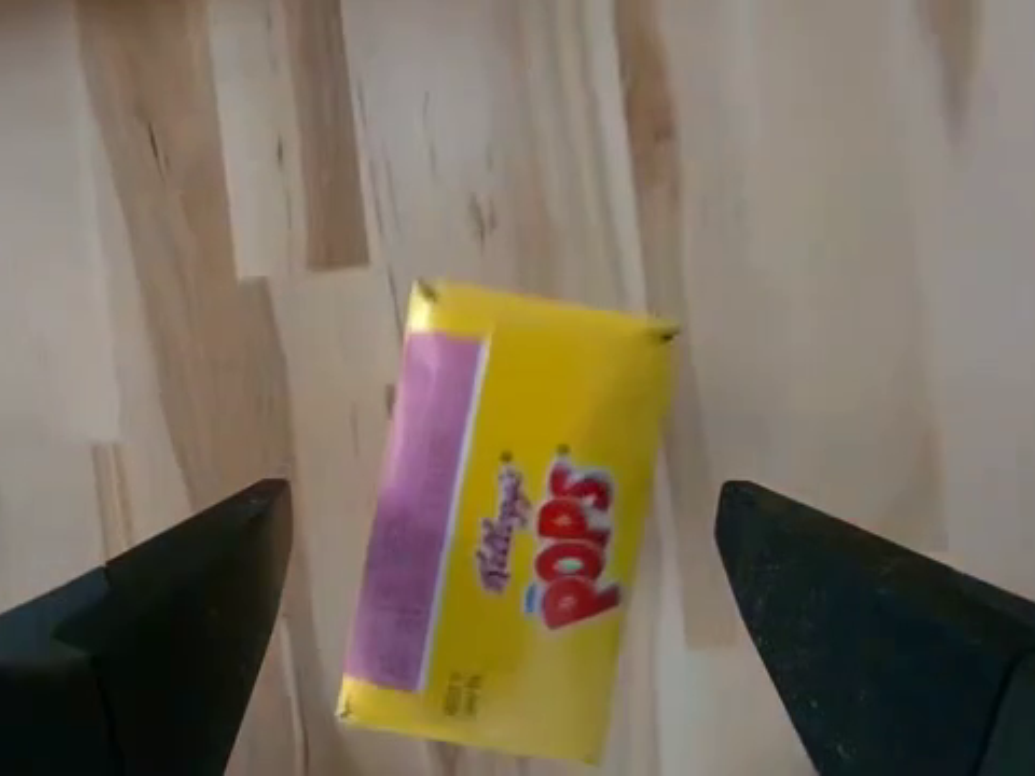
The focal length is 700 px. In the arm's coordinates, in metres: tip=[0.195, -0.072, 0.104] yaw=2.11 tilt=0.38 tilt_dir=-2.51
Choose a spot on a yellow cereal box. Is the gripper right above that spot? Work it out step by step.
Yellow cereal box: at (516, 524)
Spot straight below the gripper: (511, 506)
Error right in the picture ≈ 0.001 m
Error up in the picture ≈ -0.003 m
Picture right, in the arm's axes = (cos(yaw), sin(yaw)) = (cos(2.11), sin(2.11)) = (-0.513, 0.858)
Picture up, in the arm's axes = (-sin(yaw), cos(yaw)) = (-0.858, -0.513)
Move = error right × picture right + error up × picture up = 0.001 × (-0.513, 0.858) + (-0.003) × (-0.858, -0.513) = (0.002, 0.002) m
New position = tip + move = (0.195, -0.072) + (0.002, 0.002) = (0.197, -0.070) m
Length of the move = √(0.002² + 0.002²) = 0.003 m
Lined up (within 0.02 m)? 0.003 < 0.02, so yes
